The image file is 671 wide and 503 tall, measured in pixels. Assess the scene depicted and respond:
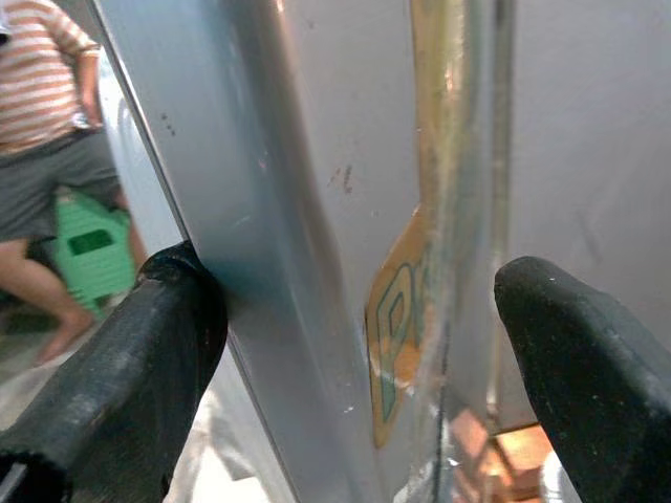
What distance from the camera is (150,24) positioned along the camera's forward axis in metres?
0.066

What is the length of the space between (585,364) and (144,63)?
0.087 metres

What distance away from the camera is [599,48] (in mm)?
432

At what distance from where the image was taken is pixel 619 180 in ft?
1.685

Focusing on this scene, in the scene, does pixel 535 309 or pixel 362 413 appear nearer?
pixel 535 309

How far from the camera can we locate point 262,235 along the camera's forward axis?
0.079 m

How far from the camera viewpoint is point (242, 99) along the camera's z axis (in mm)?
70

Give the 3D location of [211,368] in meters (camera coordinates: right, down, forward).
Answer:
(-0.026, 0.025, 0.086)

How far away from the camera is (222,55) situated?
0.067 meters

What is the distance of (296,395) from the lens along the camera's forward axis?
0.346 feet

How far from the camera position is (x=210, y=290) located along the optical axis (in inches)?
3.23

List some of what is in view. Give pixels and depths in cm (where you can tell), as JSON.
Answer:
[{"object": "fridge door", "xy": [316, 210], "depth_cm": 8.8}, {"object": "sticker", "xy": [396, 336]}]

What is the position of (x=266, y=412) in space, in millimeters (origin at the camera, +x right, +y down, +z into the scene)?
(-18, 44, 111)

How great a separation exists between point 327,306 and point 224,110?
47 millimetres

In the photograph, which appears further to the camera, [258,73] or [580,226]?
[580,226]

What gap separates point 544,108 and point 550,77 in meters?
0.032

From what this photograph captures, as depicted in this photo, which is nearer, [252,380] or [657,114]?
[252,380]

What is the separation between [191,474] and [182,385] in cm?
114.1
